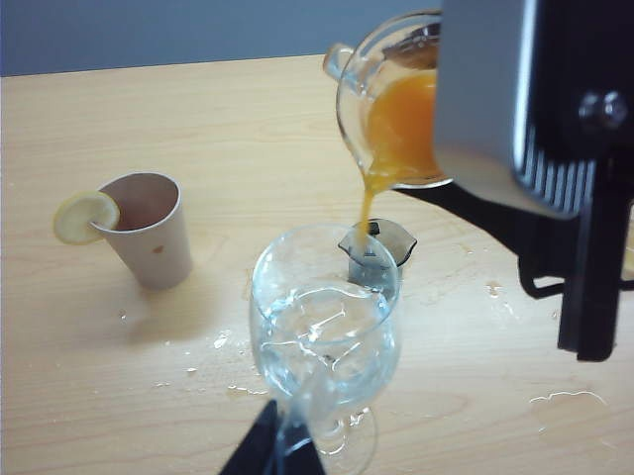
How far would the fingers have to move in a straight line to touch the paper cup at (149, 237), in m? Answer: It measures 0.309 m.
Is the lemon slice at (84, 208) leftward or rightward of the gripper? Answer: Should be left.
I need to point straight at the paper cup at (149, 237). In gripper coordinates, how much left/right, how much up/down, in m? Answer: The in-plane displacement from the gripper axis to the paper cup at (149, 237) amounts to 0.138 m left and 0.099 m down.
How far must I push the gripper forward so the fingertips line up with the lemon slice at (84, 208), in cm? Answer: 25.7 cm forward.
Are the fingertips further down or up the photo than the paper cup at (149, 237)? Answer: The fingertips are further down in the photo.
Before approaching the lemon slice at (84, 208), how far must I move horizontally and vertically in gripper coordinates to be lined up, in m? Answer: Move the gripper 0.183 m left and 0.072 m down.
